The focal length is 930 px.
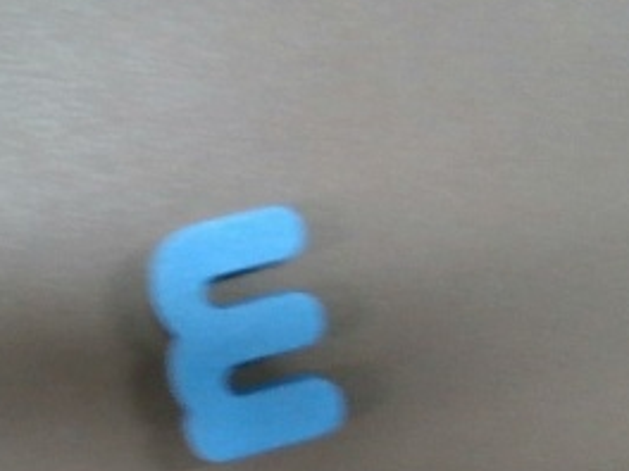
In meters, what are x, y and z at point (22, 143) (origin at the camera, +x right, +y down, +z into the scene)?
(-0.045, -0.014, 0.141)

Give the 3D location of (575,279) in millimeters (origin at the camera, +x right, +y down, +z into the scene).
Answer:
(44, 8, 164)

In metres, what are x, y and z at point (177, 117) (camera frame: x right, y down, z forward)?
(-0.022, -0.019, 0.147)

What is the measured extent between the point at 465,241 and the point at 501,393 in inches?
1.06

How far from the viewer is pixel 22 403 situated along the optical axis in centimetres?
14.0

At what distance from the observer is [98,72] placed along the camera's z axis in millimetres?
144

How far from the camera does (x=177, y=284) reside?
0.464ft

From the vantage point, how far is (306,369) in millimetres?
152

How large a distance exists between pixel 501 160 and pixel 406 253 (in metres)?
0.023

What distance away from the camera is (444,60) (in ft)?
0.519

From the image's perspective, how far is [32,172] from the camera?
141mm

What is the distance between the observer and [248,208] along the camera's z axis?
0.150 metres

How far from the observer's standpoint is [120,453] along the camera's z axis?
5.66 inches

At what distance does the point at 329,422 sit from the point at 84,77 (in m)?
0.067

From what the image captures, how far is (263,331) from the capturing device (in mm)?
145

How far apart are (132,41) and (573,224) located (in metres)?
0.080

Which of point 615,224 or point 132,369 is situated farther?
point 615,224

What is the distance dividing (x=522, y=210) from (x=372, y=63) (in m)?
0.036
